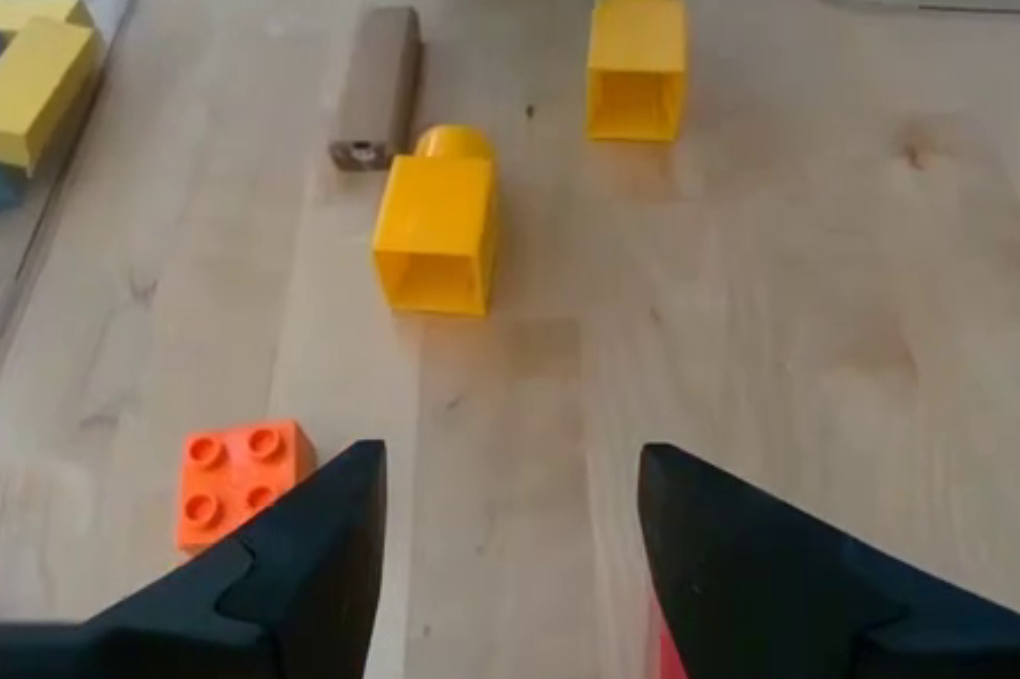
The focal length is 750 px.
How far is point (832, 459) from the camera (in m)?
0.198
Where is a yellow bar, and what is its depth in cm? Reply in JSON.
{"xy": [17, 107], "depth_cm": 27.1}
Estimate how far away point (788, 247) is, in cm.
23.4
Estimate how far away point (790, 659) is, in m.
0.069
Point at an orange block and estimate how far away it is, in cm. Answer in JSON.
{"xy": [247, 463], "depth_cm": 19.6}
